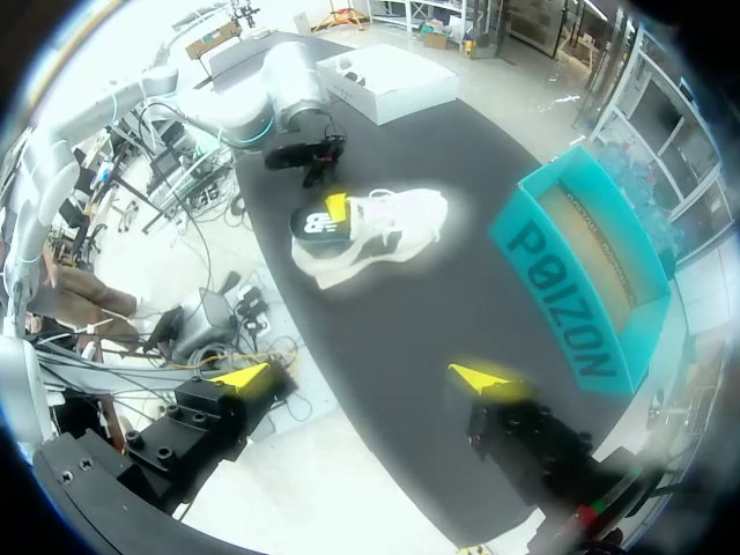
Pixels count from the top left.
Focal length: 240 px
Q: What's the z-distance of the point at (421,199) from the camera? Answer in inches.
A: Maybe 15.9 inches.
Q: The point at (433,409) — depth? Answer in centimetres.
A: Its depth is about 35.9 centimetres.
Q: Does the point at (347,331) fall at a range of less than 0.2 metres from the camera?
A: Nope.
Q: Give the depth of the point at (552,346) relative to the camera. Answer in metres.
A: Around 0.352 metres.
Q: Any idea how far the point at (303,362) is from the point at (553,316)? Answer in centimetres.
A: Roughly 99.3 centimetres.
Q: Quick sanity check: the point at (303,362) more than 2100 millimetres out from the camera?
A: Nope.
